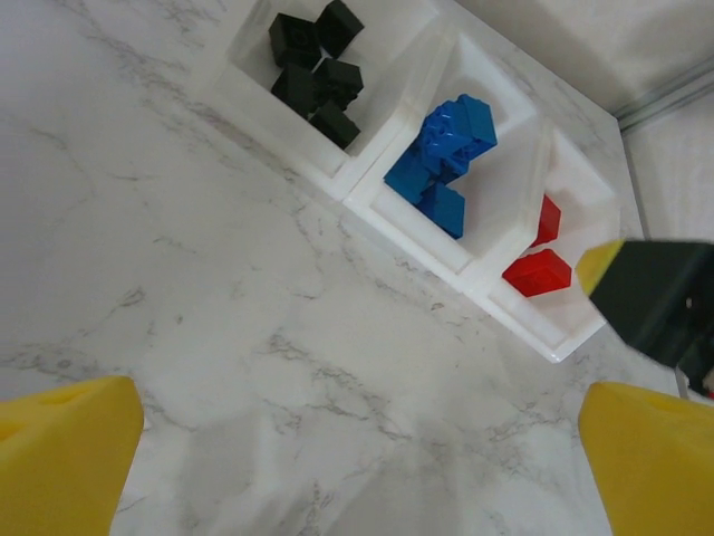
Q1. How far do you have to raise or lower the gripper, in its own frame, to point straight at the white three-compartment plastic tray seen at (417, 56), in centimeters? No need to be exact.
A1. 5 cm up

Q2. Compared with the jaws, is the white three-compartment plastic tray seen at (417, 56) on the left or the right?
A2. right

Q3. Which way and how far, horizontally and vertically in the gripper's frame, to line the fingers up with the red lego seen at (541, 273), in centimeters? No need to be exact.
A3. 15 cm to the right, 11 cm down

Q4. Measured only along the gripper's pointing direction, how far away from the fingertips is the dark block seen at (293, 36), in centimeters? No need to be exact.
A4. 30 cm

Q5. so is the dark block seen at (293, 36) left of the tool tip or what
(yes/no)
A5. yes

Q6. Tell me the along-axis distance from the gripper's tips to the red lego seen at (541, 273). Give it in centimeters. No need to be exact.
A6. 24 cm

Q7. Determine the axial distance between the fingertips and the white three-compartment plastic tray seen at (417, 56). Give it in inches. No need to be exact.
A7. 11 in

